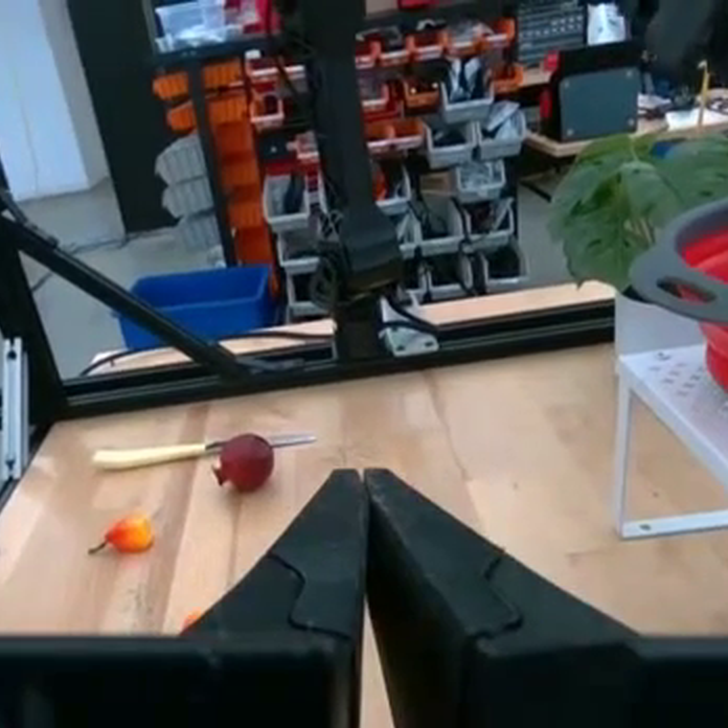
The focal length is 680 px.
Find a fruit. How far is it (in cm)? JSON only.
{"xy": [243, 467], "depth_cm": 57.5}
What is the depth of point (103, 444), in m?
0.703
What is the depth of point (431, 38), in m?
2.076
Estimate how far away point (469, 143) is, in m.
2.136
